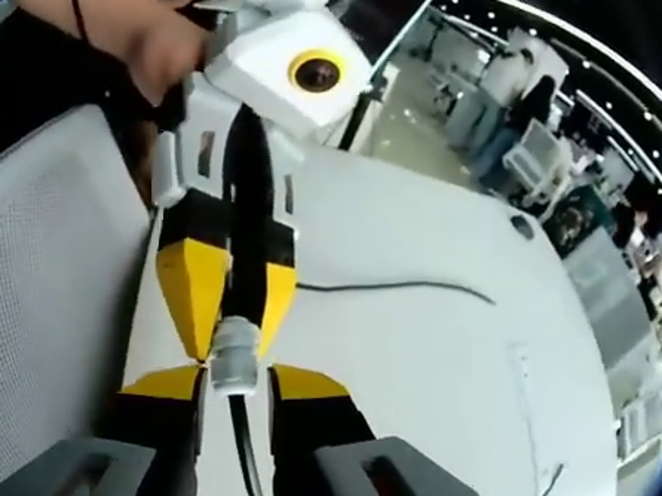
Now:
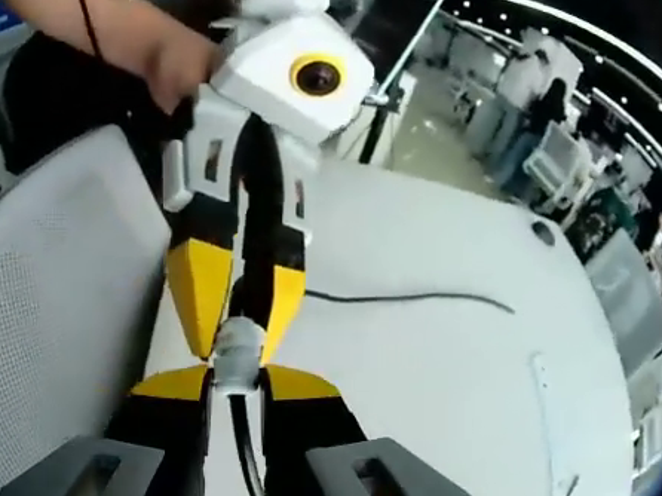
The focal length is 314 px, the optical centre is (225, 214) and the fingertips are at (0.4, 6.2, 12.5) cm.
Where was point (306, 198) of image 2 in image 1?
[295, 192]
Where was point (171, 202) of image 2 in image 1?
[162, 198]
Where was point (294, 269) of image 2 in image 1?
[285, 266]
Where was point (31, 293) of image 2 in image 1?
[10, 283]
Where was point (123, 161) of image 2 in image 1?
[102, 143]
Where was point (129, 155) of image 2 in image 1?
[108, 136]
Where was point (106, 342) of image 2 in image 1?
[85, 334]
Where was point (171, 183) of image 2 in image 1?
[163, 177]
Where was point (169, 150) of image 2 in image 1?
[160, 143]
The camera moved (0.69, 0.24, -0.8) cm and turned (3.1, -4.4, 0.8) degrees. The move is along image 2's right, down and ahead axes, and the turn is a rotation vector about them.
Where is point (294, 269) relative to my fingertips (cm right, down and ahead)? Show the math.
Same point in image 1: (285, 266)
Lens distortion: small
With the camera's turn undone = (285, 266) rotated by (-3.1, 4.4, -0.8) degrees = (312, 284)
Disparity in x = 312 - 294 = 18 px
Pixels from centre = 312 - 225 = 87 px
Depth = (focal length × move right - pixels from centre × move ahead) / disparity = (314 × 0.69 - 87 × (-0.8)) / 18 = (216.66 - (-69.6)) / 18 = 286.26 / 18 = 15.9 cm
Right of the camera ≈ 3.6 cm
Down from the camera ≈ 2.9 cm
From the fingertips = (right, down, depth) - fingertips = (3.6, 2.9, 15.9) - (0.4, 6.2, 12.5) = (3.2, -3.3, 3.4) cm
Would the fingertips close on that exact spot? no
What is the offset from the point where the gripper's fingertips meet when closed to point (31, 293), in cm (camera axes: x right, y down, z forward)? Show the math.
Same point in image 1: (10, 283)
Lens distortion: too large to triangulate
Depth ≈ 21.3 cm
Right of the camera ≈ -15.6 cm
Down from the camera ≈ 6.3 cm
From the fingertips = (right, down, depth) - fingertips = (-15.6, 6.3, 21.3) - (0.4, 6.2, 12.5) = (-16.0, 0.1, 8.8) cm
Would the fingertips close on that exact spot? no
